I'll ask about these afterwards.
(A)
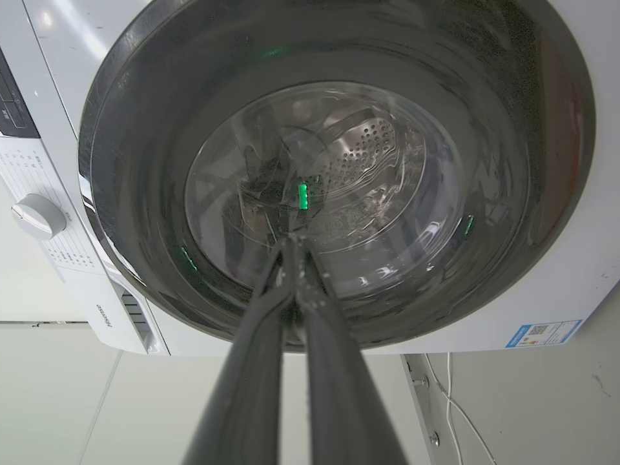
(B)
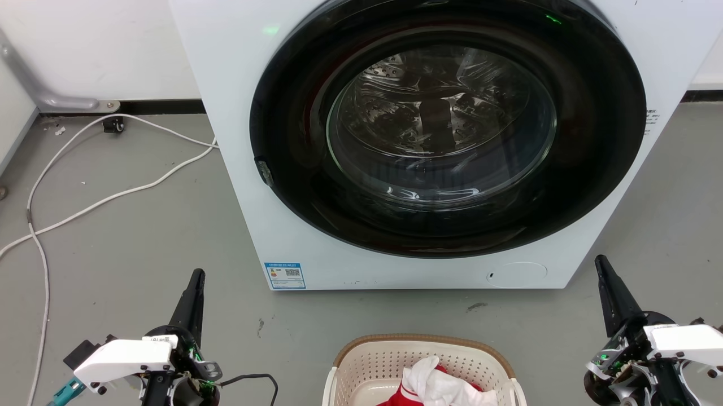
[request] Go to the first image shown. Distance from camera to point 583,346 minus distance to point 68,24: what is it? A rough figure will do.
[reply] roughly 319 mm
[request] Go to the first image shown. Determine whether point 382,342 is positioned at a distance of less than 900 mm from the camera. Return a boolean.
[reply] true
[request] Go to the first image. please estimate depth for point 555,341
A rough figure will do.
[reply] roughly 555 mm
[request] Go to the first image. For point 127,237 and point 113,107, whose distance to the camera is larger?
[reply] point 127,237
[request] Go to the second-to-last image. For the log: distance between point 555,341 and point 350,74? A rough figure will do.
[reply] roughly 584 mm
